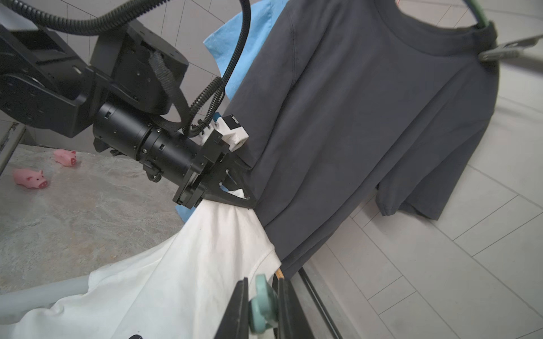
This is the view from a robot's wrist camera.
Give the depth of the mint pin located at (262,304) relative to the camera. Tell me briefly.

Close to 72 mm.

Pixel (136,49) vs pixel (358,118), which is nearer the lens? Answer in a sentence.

It's pixel (136,49).

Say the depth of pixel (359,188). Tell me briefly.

381 mm.

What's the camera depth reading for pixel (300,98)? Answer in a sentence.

That's 333 mm.

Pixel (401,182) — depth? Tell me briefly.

387 mm from the camera.

